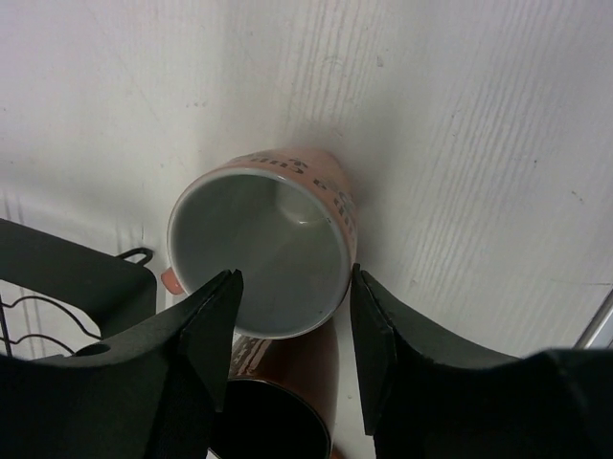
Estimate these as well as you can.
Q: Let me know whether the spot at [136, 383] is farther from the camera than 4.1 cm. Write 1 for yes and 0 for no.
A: 1
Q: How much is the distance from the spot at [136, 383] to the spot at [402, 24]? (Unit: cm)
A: roughly 17.5 cm
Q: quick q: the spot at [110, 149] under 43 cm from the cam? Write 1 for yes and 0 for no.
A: 1
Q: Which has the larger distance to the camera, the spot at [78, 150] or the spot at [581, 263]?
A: the spot at [78, 150]
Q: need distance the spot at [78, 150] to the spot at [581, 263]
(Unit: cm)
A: roughly 29.8 cm
